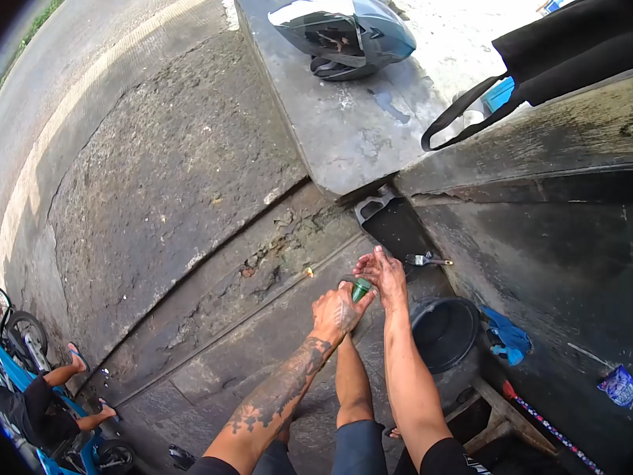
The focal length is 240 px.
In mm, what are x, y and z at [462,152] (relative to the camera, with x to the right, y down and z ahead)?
(263, -155, 366)

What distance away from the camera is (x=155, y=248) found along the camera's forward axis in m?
0.891

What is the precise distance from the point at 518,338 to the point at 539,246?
35.5cm

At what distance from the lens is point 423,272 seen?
82.9 centimetres

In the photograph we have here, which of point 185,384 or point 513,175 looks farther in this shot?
point 185,384

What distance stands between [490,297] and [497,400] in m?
0.605

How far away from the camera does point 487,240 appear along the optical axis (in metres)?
0.448

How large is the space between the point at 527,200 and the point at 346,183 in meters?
0.481

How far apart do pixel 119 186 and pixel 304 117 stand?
96.6cm

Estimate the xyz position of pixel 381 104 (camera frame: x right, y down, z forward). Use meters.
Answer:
(0.197, -0.412, 0.656)

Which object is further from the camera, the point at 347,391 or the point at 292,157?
the point at 292,157

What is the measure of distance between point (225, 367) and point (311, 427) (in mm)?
506

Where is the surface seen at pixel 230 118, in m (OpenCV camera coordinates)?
(-0.353, -0.483, 0.864)

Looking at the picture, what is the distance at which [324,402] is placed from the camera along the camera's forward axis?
895 millimetres

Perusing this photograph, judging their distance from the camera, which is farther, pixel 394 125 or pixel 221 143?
pixel 221 143

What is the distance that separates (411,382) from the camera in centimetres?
31.6

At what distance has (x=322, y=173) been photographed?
67.0cm

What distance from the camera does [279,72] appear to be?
0.637 m

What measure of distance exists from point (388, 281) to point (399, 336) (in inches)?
4.07

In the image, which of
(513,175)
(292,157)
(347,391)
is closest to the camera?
(513,175)

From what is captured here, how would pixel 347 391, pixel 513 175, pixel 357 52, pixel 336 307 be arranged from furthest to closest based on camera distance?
1. pixel 357 52
2. pixel 347 391
3. pixel 336 307
4. pixel 513 175

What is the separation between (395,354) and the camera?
363 millimetres

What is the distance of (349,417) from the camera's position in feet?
1.403
